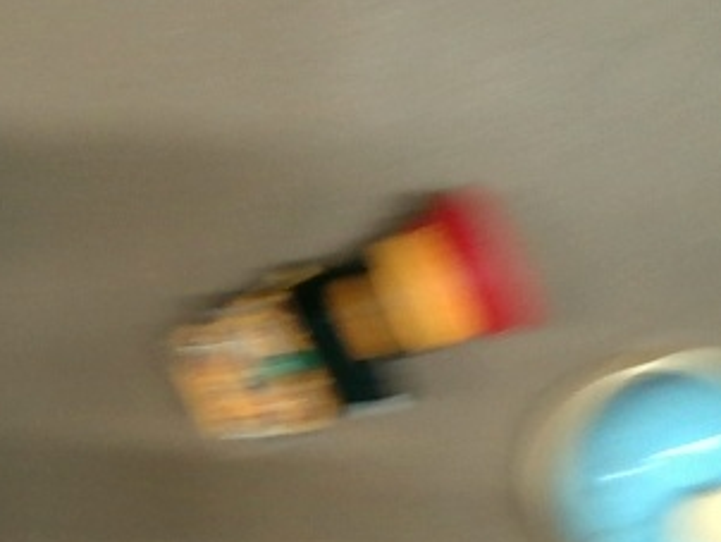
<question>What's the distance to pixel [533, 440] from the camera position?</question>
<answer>around 254 mm</answer>
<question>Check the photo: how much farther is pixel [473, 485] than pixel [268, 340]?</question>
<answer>around 39 mm</answer>
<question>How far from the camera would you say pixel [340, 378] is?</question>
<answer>around 219 mm</answer>
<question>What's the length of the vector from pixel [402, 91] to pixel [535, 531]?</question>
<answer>around 125 mm</answer>
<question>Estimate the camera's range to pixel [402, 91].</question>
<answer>around 237 mm</answer>
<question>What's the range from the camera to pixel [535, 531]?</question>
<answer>around 258 mm</answer>
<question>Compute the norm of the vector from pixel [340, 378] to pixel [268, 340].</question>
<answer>around 19 mm</answer>
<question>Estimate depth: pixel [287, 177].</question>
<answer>around 238 mm</answer>
